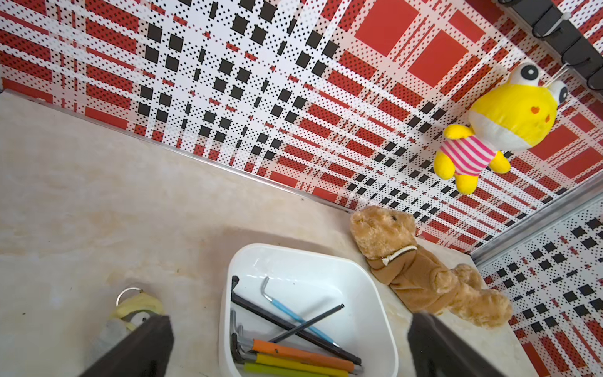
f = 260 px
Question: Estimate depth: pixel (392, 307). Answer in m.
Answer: ~0.526 m.

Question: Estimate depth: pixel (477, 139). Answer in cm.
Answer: ~46.8 cm.

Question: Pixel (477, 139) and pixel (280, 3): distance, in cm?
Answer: ~39.1 cm.

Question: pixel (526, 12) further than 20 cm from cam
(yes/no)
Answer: Yes.

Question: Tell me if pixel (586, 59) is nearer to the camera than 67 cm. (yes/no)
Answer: Yes.

